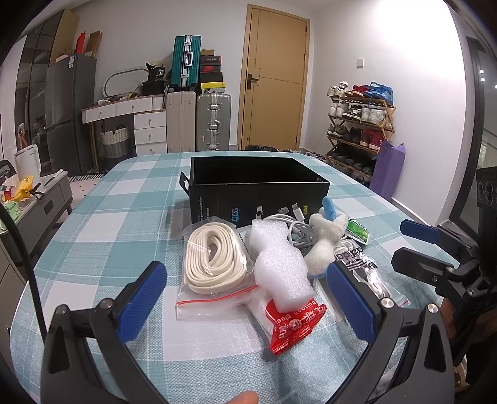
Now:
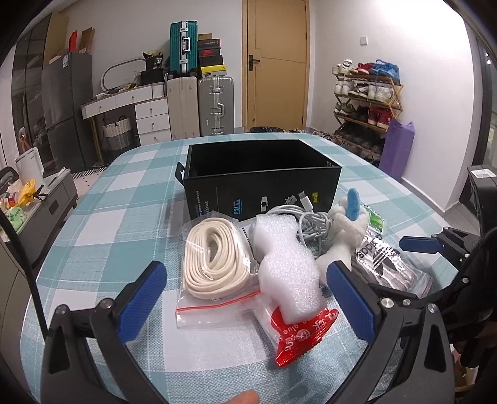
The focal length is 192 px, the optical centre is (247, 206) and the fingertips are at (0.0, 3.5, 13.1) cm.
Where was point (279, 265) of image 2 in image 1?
[272, 260]
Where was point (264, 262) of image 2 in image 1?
[259, 257]
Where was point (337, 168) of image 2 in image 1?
[326, 183]
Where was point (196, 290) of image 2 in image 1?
[196, 284]
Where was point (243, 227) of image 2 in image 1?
[239, 233]
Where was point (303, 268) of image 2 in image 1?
[294, 263]
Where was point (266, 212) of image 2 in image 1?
[261, 219]
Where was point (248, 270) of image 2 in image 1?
[244, 268]
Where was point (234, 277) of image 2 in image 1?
[232, 274]
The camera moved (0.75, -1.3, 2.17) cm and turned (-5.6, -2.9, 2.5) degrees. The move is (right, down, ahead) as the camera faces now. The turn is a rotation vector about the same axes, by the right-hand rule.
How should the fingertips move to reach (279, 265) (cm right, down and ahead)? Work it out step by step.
In image 1: (272, 260)
Lens distortion: small
Without the rotation = (272, 260) rotated by (5.6, 2.9, -2.5) degrees = (283, 239)
Parallax in y = 239 - 265 = -26 px
Pixels from centre = 239 - 206 = 33 px
Depth = (focal length · move down - pixels from centre · move ahead) / parallax = (192 · (-1.3) - 33 · 2.17) / (-26) = (-249.6 - 71.61) / (-26) = -321.21 / (-26) = 12.4 cm
Right of the camera ≈ 2.2 cm
Down from the camera ≈ 3.9 cm
Offset = (right, down, depth) - fingertips = (2.2, 3.9, 12.4) - (0.0, 3.5, 13.1) = (2.2, 0.4, -0.7) cm
Would the fingertips close on that exact spot? maybe
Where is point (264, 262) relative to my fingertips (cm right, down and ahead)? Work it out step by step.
In image 1: (259, 257)
Lens distortion: small
Without the rotation = (259, 257) rotated by (5.6, 2.9, -2.5) degrees = (270, 237)
Parallax in y = 237 - 262 = -25 px
Pixels from centre = 237 - 206 = 31 px
Depth = (focal length · move down - pixels from centre · move ahead) / parallax = (192 · (-1.3) - 31 · 2.17) / (-25) = (-249.6 - 67.27) / (-25) = -316.87 / (-25) = 12.7 cm
Right of the camera = (x - centre x) · depth / focal length = (264 - 247) · 12.7 / 192 = 1.1 cm
Down from the camera = (y - centre y) · depth / focal length = (262 - 206) · 12.7 / 192 = 3.7 cm
Offset = (right, down, depth) - fingertips = (1.1, 3.7, 12.7) - (0.0, 3.5, 13.1) = (1.1, 0.2, -0.4) cm
Would the fingertips close on that exact spot? yes
